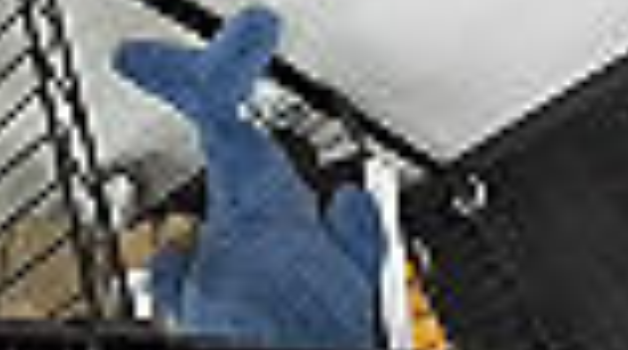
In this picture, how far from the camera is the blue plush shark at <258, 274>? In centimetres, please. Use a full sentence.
The camera sees the blue plush shark at <258, 274> at a depth of 56.4 cm.
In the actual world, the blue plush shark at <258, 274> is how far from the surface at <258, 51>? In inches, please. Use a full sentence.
The blue plush shark at <258, 274> and the surface at <258, 51> sit about 7.3 in from each other.
